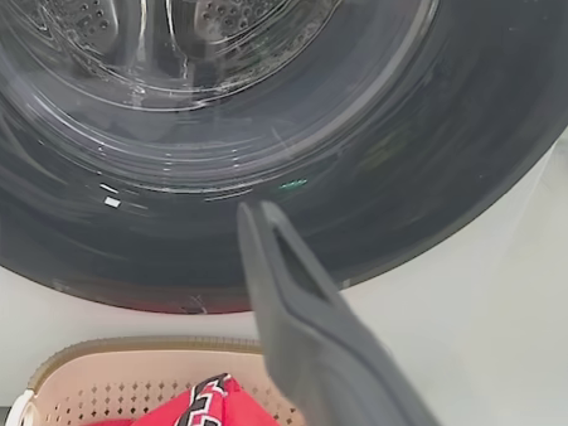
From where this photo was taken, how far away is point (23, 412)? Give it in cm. 44.0 cm.
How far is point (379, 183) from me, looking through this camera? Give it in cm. 45.0 cm.
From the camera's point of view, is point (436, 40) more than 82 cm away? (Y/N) N.
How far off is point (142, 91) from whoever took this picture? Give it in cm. 46.0 cm.
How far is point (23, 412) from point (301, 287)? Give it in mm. 416 mm.
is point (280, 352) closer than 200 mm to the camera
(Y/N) Y.
